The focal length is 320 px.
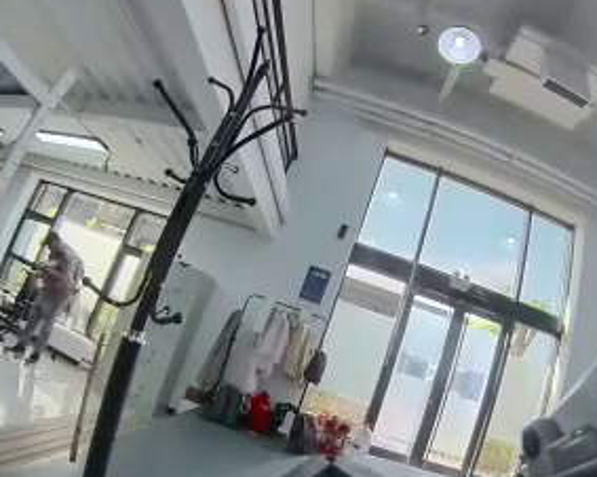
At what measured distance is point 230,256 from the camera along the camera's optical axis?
167.43 inches

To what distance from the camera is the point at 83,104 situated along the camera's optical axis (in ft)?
10.043

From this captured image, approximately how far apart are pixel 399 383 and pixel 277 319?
1.871 metres

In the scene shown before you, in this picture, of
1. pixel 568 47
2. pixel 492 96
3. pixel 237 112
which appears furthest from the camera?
pixel 492 96

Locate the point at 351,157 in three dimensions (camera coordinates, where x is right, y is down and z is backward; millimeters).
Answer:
(784, -1245, -4809)

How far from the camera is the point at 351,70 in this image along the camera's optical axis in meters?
4.915

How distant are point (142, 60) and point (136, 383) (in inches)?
129.24

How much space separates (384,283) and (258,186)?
222.6 centimetres

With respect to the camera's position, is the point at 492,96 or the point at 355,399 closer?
the point at 355,399

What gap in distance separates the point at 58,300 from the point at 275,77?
3.667 meters

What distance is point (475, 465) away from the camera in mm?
3265

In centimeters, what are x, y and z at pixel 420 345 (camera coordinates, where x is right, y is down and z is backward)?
(167.9, 143.3, -398.3)

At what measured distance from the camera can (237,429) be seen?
3137 mm

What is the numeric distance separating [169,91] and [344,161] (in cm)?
277.5

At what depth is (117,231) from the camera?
4.853 m

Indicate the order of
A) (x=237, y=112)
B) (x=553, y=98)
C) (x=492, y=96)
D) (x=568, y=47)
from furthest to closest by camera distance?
(x=492, y=96) → (x=553, y=98) → (x=568, y=47) → (x=237, y=112)

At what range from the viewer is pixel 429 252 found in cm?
441.9

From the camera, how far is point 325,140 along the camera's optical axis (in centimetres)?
492.4

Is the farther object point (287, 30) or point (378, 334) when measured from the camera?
point (378, 334)

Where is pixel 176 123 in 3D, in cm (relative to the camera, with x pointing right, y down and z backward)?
(-111.1, -106.7, -283.8)

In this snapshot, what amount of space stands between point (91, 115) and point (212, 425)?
11.553ft

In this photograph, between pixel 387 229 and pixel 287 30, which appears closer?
pixel 287 30

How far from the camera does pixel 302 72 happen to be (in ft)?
14.229
